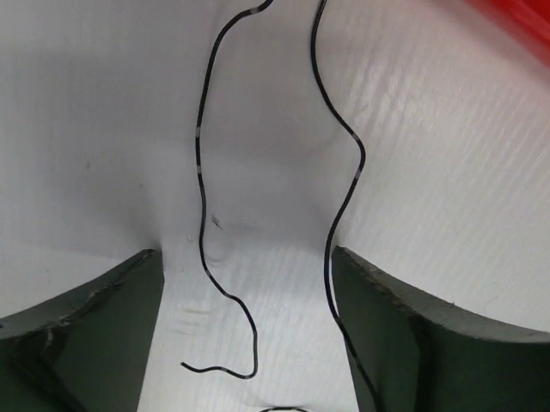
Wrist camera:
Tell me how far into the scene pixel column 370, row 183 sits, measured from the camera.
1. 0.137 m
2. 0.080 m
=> 1
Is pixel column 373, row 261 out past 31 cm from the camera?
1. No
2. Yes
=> 1
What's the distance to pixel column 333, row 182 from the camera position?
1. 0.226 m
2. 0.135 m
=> 2
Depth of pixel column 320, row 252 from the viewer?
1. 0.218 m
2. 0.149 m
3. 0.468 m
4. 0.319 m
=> 2
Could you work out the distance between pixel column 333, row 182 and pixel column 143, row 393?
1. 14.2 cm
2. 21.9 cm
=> 1
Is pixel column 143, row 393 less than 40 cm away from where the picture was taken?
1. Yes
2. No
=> 1
